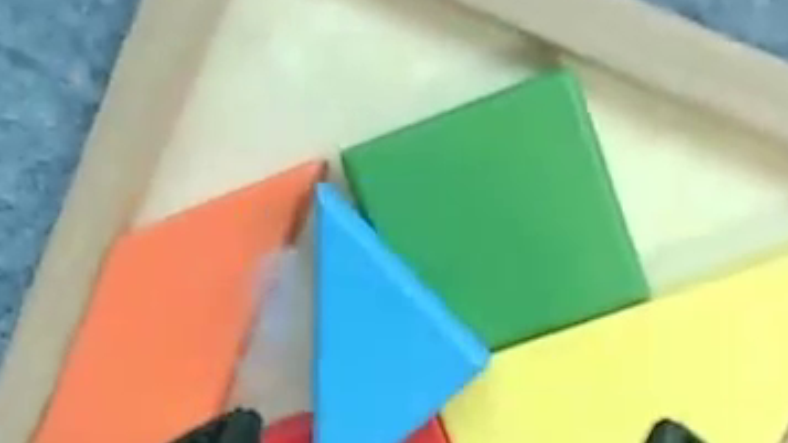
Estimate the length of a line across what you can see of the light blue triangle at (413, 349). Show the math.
Actual size ~ 2.4 cm
Endpoints: (314, 349), (486, 349)
Size in the image = 486 - 314 = 172 px
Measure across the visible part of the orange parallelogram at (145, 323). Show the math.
Actual size ~ 2.5 cm
Endpoints: (91, 300), (239, 363)
Size in the image = sqrt((239 - 91)**2 + (363 - 300)**2) = 161 px
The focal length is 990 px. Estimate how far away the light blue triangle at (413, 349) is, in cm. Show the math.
Distance = focal length * actual size / size in the image = 990 * 2.4 / 172 = 13.8 cm
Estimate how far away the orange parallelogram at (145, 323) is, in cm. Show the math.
Distance = focal length * actual size / size in the image = 990 * 2.5 / 161 = 15.4 cm
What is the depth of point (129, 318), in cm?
15.4
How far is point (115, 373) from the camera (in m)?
0.155
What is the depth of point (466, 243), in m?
0.144
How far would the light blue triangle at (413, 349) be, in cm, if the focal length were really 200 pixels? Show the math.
Distance = focal length * actual size / size in the image = 200 * 2.4 / 172 = 2.8 cm
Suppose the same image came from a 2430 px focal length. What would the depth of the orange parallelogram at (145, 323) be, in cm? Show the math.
Distance = focal length * actual size / size in the image = 2430 * 2.5 / 161 = 37.7 cm
